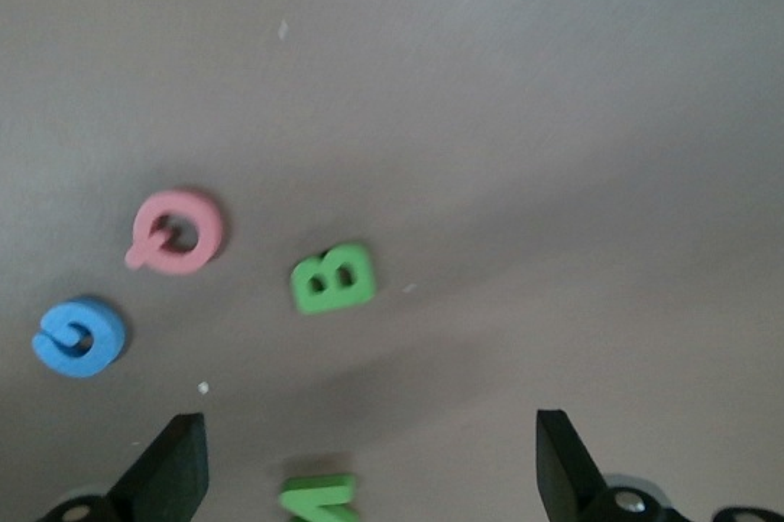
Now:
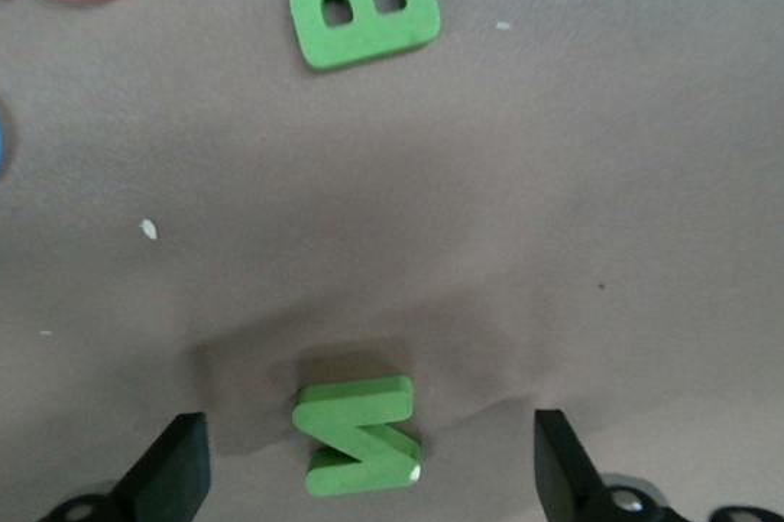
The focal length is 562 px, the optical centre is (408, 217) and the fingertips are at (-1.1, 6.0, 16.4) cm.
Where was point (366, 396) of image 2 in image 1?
[324, 488]
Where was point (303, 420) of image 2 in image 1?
[285, 500]
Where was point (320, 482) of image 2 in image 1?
out of view
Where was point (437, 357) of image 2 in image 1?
[369, 465]
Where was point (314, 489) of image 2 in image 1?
out of view
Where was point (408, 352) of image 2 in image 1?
[352, 461]
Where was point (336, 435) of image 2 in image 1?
[305, 510]
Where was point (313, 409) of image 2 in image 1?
[291, 494]
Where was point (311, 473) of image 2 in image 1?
out of view
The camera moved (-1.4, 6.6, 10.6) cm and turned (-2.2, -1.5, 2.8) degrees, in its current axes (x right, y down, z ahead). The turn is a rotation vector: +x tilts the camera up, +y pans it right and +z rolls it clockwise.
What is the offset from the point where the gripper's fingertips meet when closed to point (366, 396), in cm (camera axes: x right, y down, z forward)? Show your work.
Match in image 1: (324, 488)
Lens distortion: too large to triangulate
Depth ≈ 14.5 cm
Right of the camera = (x − centre x) × depth / focal length = (366 − 408) × 14.5 / 562 = -1.1 cm
Down from the camera = (y − centre y) × depth / focal length = (396 − 217) × 14.5 / 562 = 4.6 cm
Offset = (right, down, depth) − fingertips = (-1.1, 4.6, 14.5) − (-1.1, 6.0, 16.4) = (0.0, -1.4, -1.9) cm
Between the fingers? maybe
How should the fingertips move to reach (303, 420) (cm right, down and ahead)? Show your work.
Match in image 1: (285, 500)
Lens distortion: too large to triangulate
Depth ≈ 14.5 cm
Right of the camera = (x − centre x) × depth / focal length = (303 − 408) × 14.5 / 562 = -2.7 cm
Down from the camera = (y − centre y) × depth / focal length = (420 − 217) × 14.5 / 562 = 5.2 cm
Offset = (right, down, depth) − fingertips = (-2.7, 5.2, 14.5) − (-1.1, 6.0, 16.4) = (-1.6, -0.8, -1.9) cm
Between the fingers? yes
